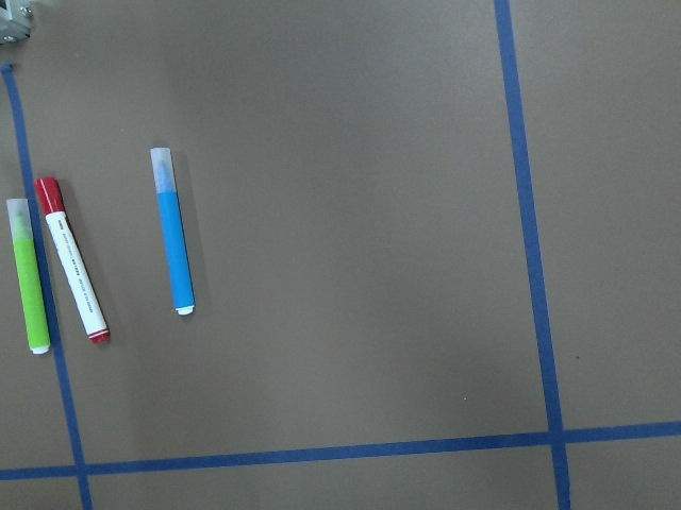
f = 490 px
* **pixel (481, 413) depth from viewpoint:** 364 mm
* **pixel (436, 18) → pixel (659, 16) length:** 147 mm
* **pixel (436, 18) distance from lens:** 354 mm
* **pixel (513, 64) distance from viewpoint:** 346 mm
